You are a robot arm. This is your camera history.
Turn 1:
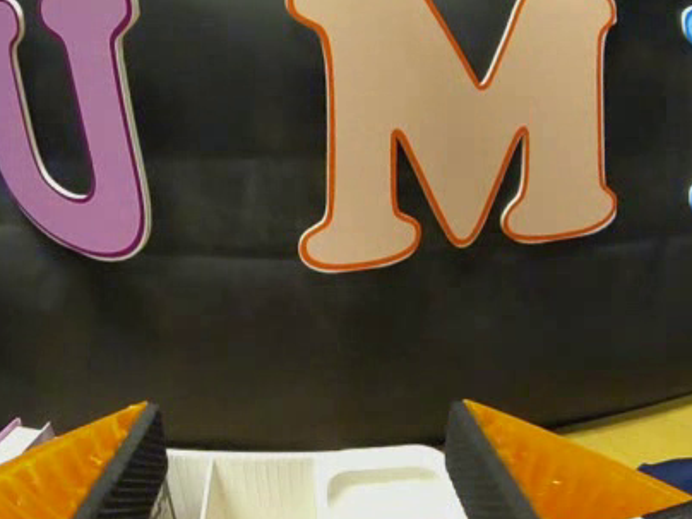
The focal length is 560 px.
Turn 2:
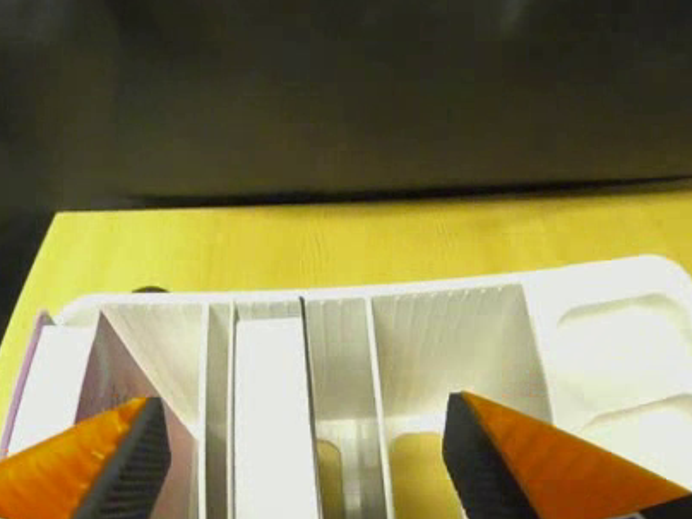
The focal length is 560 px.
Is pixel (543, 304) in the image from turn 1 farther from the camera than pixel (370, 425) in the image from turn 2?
yes
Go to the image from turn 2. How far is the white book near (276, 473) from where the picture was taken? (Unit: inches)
6.7 in
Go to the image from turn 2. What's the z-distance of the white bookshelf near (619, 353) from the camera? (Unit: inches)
10.0 in
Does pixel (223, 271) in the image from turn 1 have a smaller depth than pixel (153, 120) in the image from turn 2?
no
